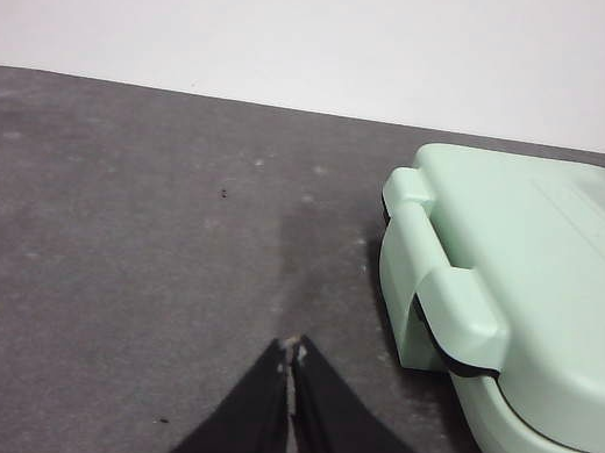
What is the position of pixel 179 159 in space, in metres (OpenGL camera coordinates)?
(-0.119, 0.065, -0.512)

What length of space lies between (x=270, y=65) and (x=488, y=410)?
1.804 ft

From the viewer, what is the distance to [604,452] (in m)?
0.206

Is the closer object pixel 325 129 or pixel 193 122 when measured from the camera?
pixel 193 122

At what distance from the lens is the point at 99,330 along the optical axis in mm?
296

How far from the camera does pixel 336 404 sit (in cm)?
8.8

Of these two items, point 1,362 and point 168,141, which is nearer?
point 1,362

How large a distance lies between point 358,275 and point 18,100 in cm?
44.1

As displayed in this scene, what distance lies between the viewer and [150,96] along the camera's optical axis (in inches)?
26.04

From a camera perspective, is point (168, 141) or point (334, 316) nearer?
point (334, 316)

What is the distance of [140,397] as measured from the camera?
26.1 cm

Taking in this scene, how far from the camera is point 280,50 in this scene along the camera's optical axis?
2.216 ft

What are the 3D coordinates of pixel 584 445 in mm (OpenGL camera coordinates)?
(108, -85, -206)

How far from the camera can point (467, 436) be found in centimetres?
27.5

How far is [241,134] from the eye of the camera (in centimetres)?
59.9

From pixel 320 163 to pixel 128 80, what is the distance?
11.81 inches

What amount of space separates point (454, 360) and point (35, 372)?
0.667ft

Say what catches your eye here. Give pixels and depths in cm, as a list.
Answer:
- desk (121,239): 37.7 cm
